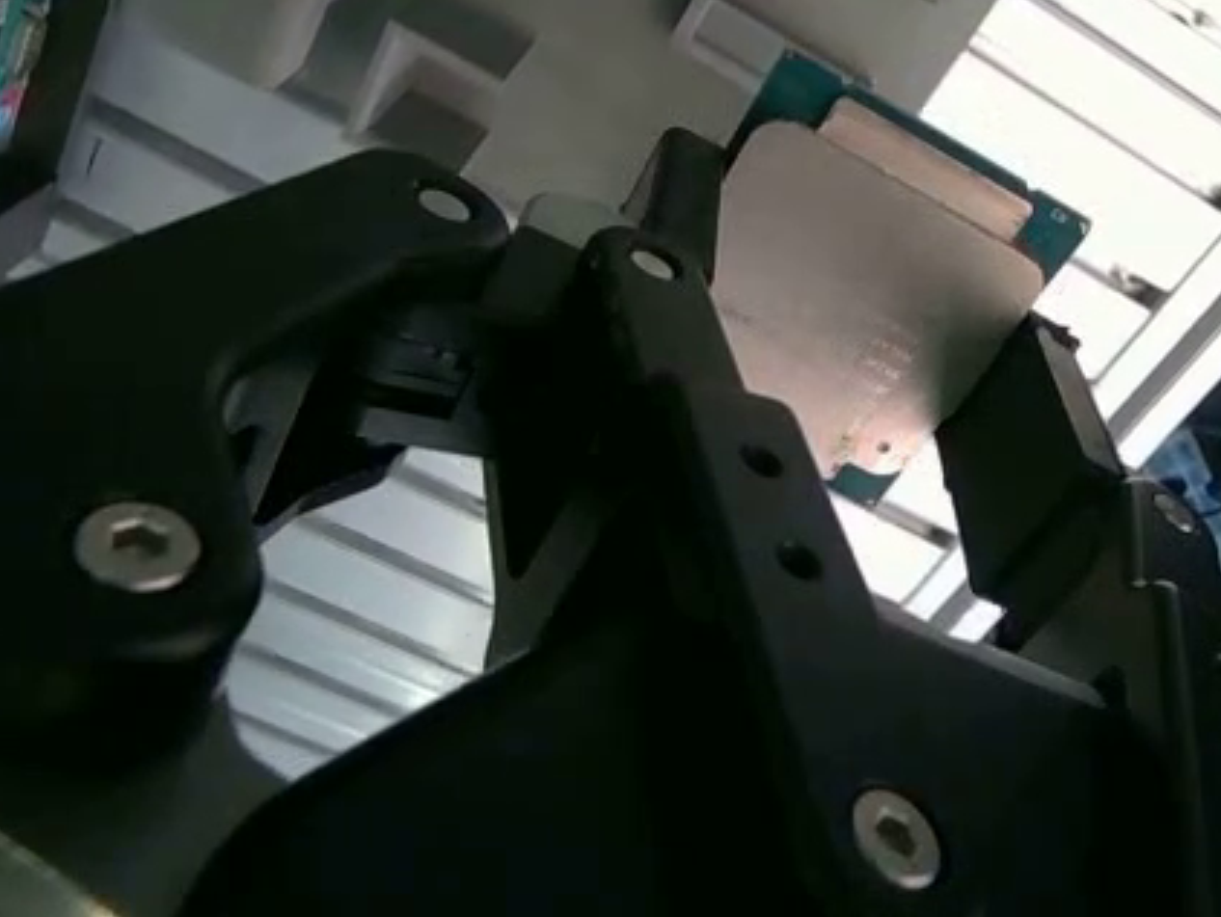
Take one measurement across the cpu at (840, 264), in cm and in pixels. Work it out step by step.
Real span: about 4.2 cm
Opposite edges: (724, 177), (983, 371)
Span in pixels = sqrt((983 - 724)^2 + (371 - 177)^2) = 324 px
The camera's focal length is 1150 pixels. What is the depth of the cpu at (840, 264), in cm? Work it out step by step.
Distance = focal length * real span / span in pixels = 1150 * 4.2 / 324 = 14.9 cm
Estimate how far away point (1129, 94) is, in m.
0.344
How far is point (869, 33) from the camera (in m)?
0.328
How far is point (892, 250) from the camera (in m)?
0.141
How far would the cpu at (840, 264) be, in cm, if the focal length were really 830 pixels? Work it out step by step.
Distance = focal length * real span / span in pixels = 830 * 4.2 / 324 = 10.8 cm
